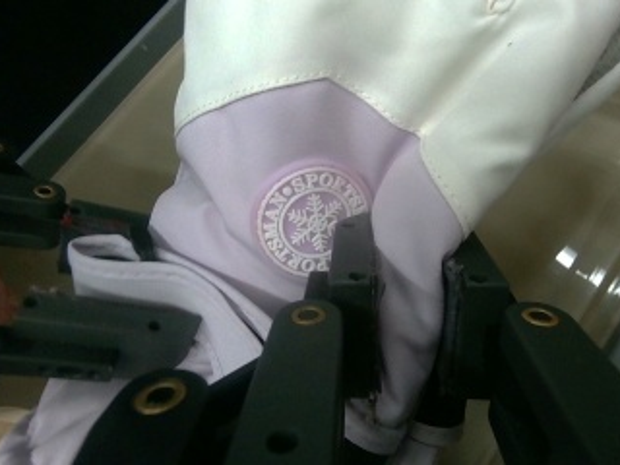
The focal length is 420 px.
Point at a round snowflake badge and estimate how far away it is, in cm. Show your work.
Location: (316, 196)
Opposite edges: (276, 261), (338, 170)
Apparent span = √((338 − 276)² + (261 − 170)²) = 110 px
Actual span ≈ 2.4 cm
Depth = focal length × actual span / apparent span = 420 × 2.4 / 110 = 9.2 cm
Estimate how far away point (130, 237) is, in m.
0.104
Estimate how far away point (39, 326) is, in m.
0.086
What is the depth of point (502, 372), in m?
0.074
